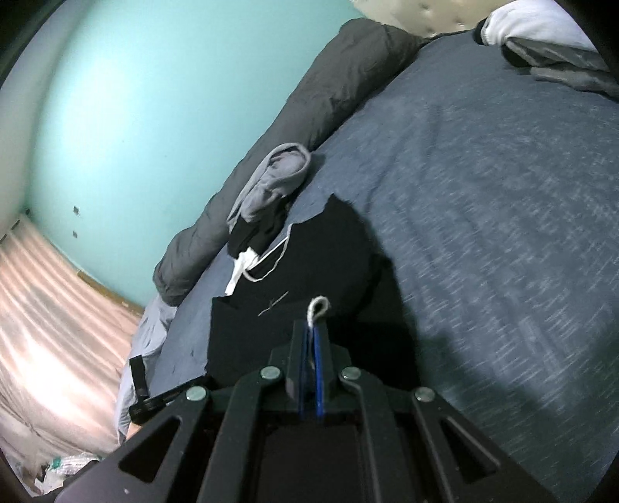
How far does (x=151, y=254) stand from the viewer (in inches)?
57.78

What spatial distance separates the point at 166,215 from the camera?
1.288 metres

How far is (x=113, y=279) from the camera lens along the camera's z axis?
160.1 cm

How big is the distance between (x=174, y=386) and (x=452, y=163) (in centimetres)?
89.7

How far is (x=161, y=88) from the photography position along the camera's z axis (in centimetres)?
80.9

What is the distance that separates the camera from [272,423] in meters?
0.066

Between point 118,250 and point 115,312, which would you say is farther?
point 115,312

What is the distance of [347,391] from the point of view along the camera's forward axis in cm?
7.4

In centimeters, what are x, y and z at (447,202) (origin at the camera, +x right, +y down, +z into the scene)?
(15.8, -7.2, 23.1)

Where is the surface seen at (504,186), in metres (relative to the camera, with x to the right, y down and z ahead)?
(0.197, -0.080, 0.169)

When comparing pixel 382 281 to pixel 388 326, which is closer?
pixel 388 326

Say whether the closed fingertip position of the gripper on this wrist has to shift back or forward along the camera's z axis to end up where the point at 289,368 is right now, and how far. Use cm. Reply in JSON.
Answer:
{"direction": "back", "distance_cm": 4.7}

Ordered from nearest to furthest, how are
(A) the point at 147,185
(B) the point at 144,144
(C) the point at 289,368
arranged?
(C) the point at 289,368 → (B) the point at 144,144 → (A) the point at 147,185

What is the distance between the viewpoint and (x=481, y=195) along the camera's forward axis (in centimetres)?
19.4

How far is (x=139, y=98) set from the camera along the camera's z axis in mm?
813

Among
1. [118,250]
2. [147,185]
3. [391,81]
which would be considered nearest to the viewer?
[391,81]

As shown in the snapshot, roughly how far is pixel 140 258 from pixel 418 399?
194.8cm

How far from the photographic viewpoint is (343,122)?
2.486 ft

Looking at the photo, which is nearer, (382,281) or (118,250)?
(382,281)

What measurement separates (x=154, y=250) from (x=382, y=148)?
64.17 inches

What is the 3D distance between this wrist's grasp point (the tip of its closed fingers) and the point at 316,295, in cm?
17.8

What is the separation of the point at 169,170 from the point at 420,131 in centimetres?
131.0

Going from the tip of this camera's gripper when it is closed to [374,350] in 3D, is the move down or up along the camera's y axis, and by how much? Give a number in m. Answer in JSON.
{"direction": "down", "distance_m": 0.042}

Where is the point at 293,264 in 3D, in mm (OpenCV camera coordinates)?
(-27, -1, 415)

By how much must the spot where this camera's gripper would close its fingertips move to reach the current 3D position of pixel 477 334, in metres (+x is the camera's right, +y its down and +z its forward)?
(0.124, 0.015, 0.010)

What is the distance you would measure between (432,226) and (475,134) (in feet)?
0.547

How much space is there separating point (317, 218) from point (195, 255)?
2.830 ft
